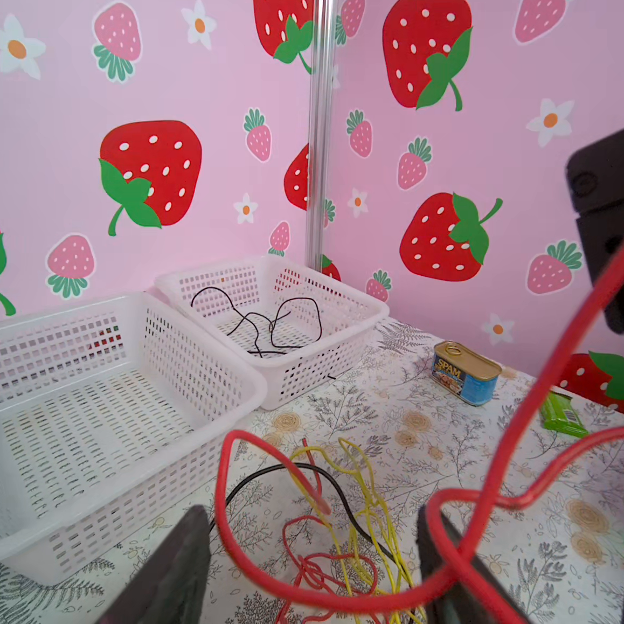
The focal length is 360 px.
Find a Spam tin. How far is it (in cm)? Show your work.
Location: (462, 369)
Opposite edges: (452, 392), (474, 352)
Size in pixels = √((474 − 452)² + (392 − 352)²) = 46 px
Real size ≈ 6.8 cm
Distance = focal length × real size ÷ size in pixels = 360 × 6.8 ÷ 46 = 53.2 cm
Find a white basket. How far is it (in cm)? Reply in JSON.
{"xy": [77, 409], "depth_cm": 48.7}
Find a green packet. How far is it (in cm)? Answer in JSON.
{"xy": [562, 420], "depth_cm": 50.3}
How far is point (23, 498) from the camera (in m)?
0.374
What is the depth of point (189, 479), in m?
0.367
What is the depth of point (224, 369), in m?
0.439
